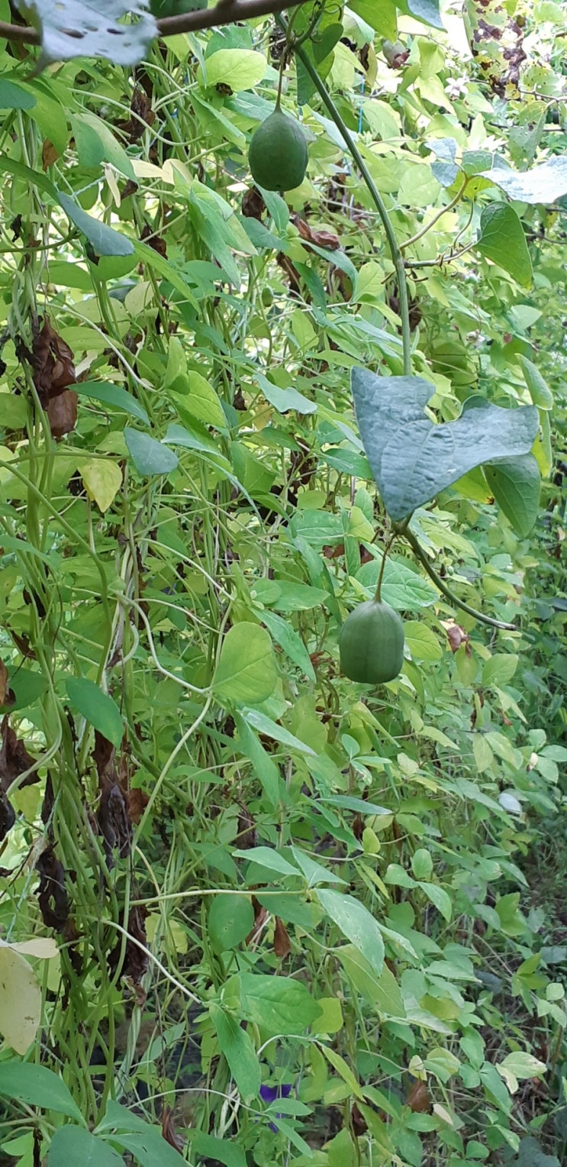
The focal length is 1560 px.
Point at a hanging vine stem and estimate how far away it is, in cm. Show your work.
Pixel: (373, 194)
Edges: (279, 15), (408, 376)
Size in the image = sqrt((408 - 279)**2 + (376 - 15)**2) = 383 px
True size ~ 24.2 cm
Depth = focal length * true size / size in the image = 1560 * 24.2 / 383 = 98.6 cm
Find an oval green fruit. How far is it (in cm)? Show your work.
Pixel: (278, 153)
Edges: (278, 189), (279, 110)
Size in the image = sqrt((279 - 278)**2 + (189 - 110)**2) = 79 px
True size ~ 5.8 cm
Depth = focal length * true size / size in the image = 1560 * 5.8 / 79 = 114.5 cm
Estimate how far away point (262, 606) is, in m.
1.496
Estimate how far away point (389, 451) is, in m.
0.776
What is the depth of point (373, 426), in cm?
80.1
